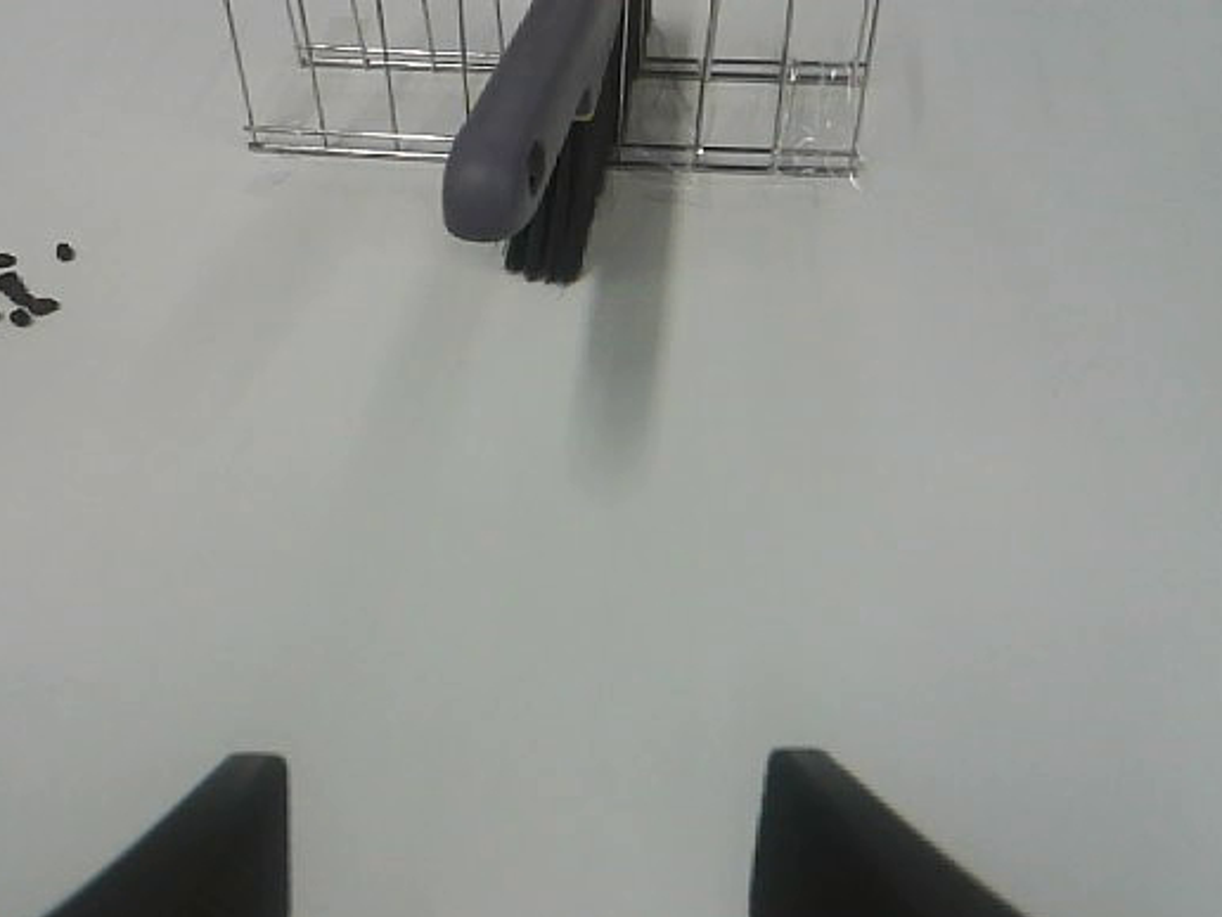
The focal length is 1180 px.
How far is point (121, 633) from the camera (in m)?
0.417
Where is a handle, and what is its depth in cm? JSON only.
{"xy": [548, 77], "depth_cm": 38.7}
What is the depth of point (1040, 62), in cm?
61.0
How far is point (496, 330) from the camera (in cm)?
50.6
